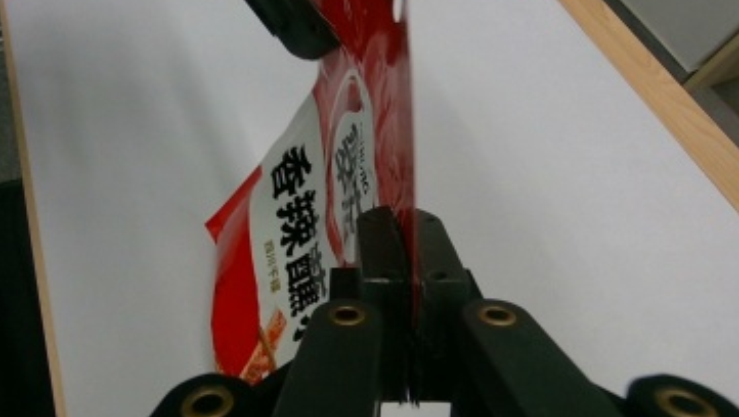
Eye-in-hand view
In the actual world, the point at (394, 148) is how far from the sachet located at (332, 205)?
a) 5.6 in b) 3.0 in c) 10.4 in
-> b
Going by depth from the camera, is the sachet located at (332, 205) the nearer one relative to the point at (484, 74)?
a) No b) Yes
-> b
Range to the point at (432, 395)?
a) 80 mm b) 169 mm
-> a
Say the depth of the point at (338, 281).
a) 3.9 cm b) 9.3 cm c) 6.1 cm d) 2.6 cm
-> b
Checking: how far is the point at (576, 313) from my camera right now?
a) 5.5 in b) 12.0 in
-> b
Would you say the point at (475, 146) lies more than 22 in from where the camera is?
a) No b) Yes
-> a
